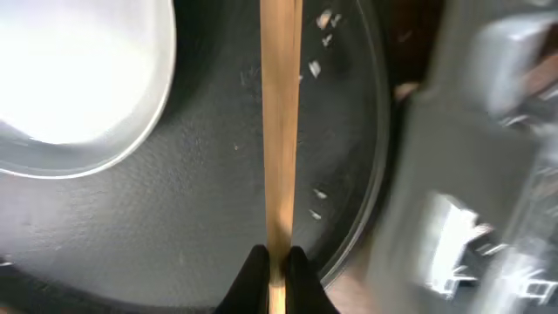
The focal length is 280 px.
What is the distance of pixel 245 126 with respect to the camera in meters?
0.185

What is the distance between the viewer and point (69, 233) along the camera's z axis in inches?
8.98

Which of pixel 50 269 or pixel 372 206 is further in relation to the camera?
pixel 50 269

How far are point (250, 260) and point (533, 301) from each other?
0.817 feet

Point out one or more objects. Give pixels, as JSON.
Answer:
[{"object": "thin wooden stick", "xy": [281, 131]}]

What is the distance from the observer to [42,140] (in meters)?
0.195

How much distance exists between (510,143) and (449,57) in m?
0.052

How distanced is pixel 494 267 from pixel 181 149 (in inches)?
6.99

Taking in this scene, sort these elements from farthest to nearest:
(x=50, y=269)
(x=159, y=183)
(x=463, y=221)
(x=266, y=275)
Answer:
(x=50, y=269), (x=159, y=183), (x=463, y=221), (x=266, y=275)

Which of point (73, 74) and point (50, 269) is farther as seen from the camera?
point (50, 269)

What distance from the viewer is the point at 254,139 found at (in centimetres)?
18.9

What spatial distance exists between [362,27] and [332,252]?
0.503 ft

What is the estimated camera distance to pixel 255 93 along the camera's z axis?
17.7 centimetres

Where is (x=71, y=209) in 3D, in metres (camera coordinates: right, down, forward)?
(-0.160, 0.042, 0.219)

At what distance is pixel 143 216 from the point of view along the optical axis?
218mm

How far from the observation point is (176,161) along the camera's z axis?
19.8 centimetres

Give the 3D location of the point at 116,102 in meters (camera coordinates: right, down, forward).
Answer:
(-0.104, -0.035, 0.183)

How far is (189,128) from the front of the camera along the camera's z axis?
188 mm
